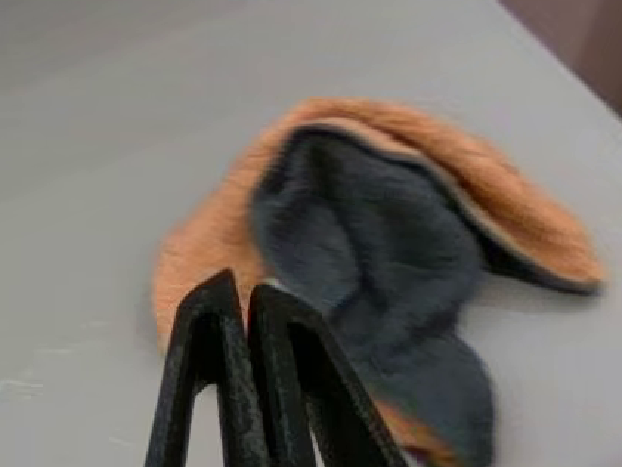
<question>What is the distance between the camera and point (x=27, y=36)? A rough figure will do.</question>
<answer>The camera is 0.53 meters from point (x=27, y=36).</answer>
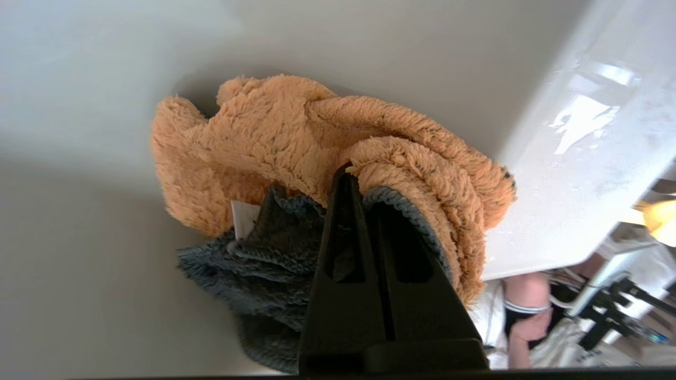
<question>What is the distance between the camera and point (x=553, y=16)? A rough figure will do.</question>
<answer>The camera is 0.17 meters from point (x=553, y=16).</answer>
